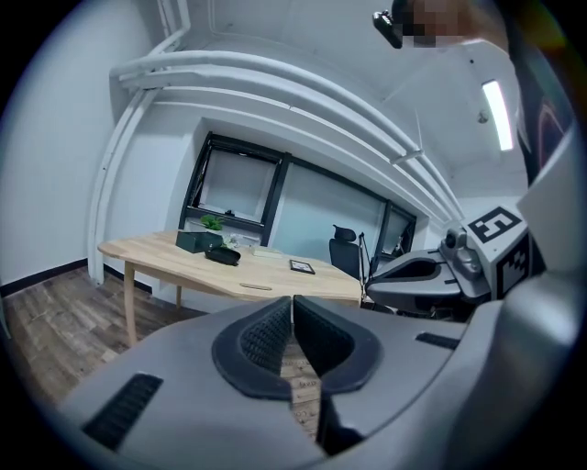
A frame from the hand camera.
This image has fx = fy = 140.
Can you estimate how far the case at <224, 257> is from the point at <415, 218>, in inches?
125.2 inches

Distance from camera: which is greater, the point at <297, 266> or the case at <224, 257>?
the point at <297, 266>

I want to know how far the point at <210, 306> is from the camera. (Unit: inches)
45.6 inches

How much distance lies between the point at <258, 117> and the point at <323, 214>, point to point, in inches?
50.6 inches

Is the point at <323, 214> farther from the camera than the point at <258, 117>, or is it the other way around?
the point at <323, 214>

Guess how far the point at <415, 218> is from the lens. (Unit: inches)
85.7 inches

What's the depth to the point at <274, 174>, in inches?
59.0 inches

